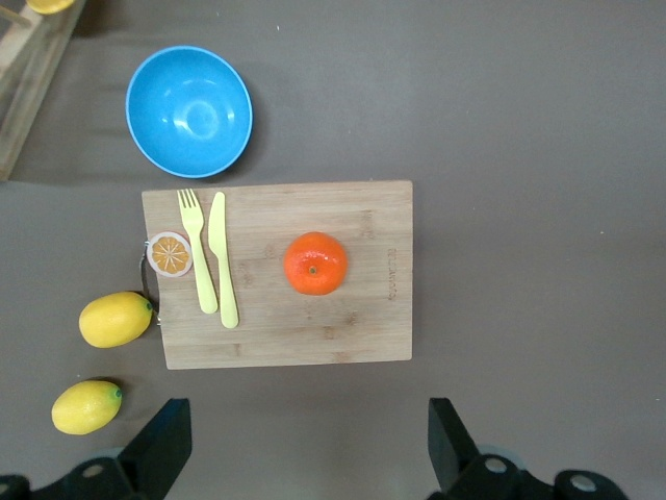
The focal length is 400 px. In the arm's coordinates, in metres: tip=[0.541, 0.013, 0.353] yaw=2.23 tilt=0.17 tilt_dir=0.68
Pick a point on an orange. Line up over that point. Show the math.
Orange: at (315, 257)
Going straight down, the gripper lands at: (326, 240)
Gap right in the image ≈ -0.012 m
Gap up in the image ≈ -0.015 m
Image right, in the arm's axes = (cos(yaw), sin(yaw)) = (cos(2.23), sin(2.23)) = (-0.612, 0.790)
Image up, in the arm's axes = (-sin(yaw), cos(yaw)) = (-0.790, -0.612)
Move = gap right × image right + gap up × image up = -0.012 × (-0.612, 0.790) + (-0.015) × (-0.790, -0.612) = (0.019, 0.000) m
Target = tip + move = (0.541, 0.013) + (0.019, 0.000) = (0.560, 0.013) m
Length of the move = √(0.019² + 0.000²) = 0.019 m
Lined up before the move (within 0.02 m)? 0.019 < 0.02, so yes
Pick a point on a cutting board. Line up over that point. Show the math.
Cutting board: at (359, 323)
Going straight down, the gripper lands at: (326, 240)
Gap right in the image ≈ 0.040 m
Gap up in the image ≈ -0.120 m
Image right, in the arm's axes = (cos(yaw), sin(yaw)) = (cos(2.23), sin(2.23)) = (-0.612, 0.790)
Image up, in the arm's axes = (-sin(yaw), cos(yaw)) = (-0.790, -0.612)
Move = gap right × image right + gap up × image up = 0.040 × (-0.612, 0.790) + (-0.120) × (-0.790, -0.612) = (0.070, 0.105) m
Target = tip + move = (0.541, 0.013) + (0.070, 0.105) = (0.611, 0.118) m
Length of the move = √(0.070² + 0.105²) = 0.126 m
Lined up before the move (within 0.02 m)? 0.126 ≥ 0.02, so no
